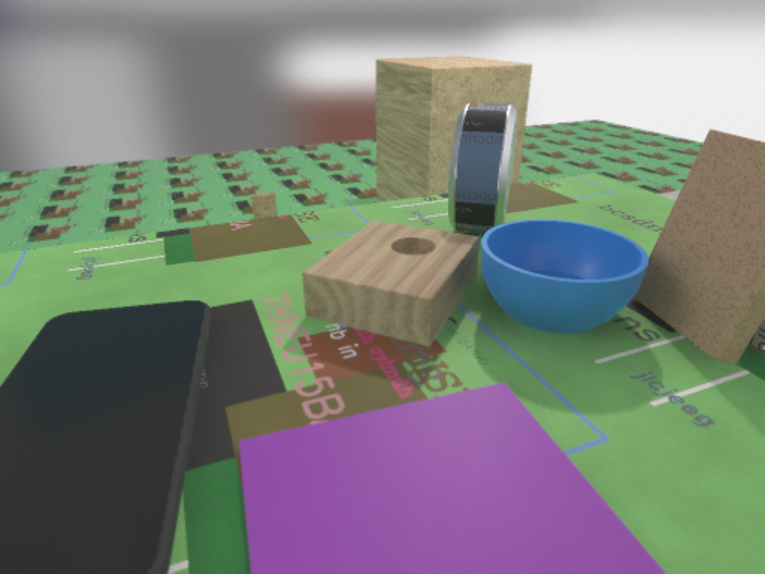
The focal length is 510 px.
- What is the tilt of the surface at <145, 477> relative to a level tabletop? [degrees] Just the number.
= 0
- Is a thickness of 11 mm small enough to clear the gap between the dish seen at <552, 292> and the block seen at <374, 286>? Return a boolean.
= false
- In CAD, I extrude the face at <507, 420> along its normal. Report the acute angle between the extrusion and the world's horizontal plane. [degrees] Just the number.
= 90
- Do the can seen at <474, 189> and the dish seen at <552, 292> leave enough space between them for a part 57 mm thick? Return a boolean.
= false
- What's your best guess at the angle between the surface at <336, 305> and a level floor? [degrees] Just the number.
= 90
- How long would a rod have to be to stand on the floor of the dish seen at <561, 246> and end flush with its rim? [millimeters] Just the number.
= 27
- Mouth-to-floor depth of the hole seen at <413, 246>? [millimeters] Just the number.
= 8
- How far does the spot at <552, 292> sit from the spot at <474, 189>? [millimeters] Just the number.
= 110
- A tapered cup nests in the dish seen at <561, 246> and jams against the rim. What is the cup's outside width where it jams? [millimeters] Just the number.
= 72
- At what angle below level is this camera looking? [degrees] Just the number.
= 28
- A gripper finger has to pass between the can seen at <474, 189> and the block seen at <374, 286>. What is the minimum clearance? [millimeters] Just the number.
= 32
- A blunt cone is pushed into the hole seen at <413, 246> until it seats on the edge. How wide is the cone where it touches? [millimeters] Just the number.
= 24
